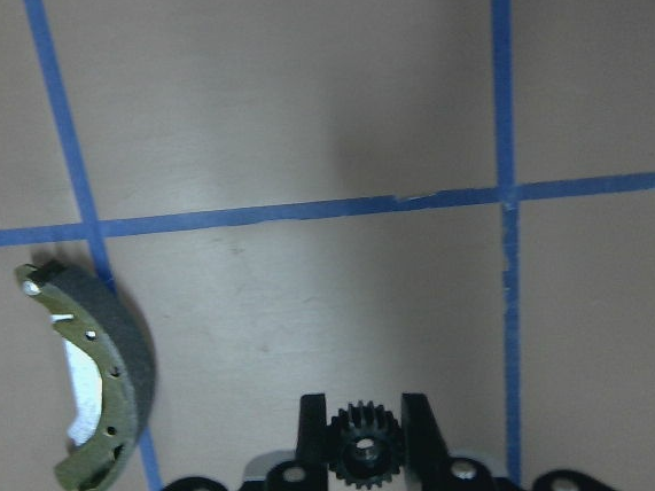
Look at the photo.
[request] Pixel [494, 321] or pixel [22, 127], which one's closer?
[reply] pixel [22, 127]
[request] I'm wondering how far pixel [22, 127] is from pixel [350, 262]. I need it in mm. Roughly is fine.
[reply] 188
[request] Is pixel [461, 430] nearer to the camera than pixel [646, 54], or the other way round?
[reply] pixel [646, 54]
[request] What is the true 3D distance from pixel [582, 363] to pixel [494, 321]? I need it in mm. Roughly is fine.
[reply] 66
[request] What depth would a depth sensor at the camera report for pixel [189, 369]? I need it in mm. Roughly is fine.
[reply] 322
